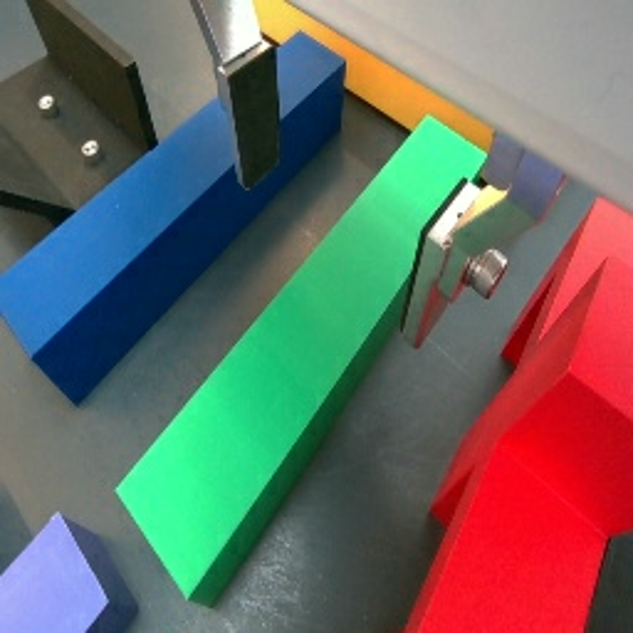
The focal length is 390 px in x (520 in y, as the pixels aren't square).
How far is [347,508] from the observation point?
15.9 cm

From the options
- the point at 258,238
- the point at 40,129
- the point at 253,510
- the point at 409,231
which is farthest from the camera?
the point at 40,129

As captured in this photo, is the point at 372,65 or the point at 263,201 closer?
the point at 263,201

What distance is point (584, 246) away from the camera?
0.435 feet

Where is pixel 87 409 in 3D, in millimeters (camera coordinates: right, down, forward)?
(-101, 32, 174)

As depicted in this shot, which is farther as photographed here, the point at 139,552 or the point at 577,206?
the point at 577,206

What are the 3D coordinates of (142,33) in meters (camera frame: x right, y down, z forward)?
(-0.131, -0.166, 0.299)

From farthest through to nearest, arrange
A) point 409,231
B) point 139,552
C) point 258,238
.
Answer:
1. point 258,238
2. point 409,231
3. point 139,552

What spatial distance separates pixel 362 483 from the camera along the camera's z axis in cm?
16.3

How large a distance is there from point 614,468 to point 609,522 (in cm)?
1.7

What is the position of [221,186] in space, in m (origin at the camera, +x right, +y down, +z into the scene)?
(-0.043, -0.048, 0.188)

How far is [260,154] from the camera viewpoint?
0.514 feet

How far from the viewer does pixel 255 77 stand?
0.14 metres

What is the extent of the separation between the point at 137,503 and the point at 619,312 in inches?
5.41

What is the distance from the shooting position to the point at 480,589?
9.0 centimetres

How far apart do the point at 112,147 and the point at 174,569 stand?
199 millimetres

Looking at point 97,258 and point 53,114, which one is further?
point 53,114

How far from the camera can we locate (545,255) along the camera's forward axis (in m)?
0.22

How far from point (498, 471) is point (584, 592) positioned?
2.6cm

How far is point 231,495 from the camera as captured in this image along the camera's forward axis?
12.5 centimetres

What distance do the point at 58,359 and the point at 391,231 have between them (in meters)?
0.15

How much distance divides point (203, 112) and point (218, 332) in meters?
0.09

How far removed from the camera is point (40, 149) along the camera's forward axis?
234 mm
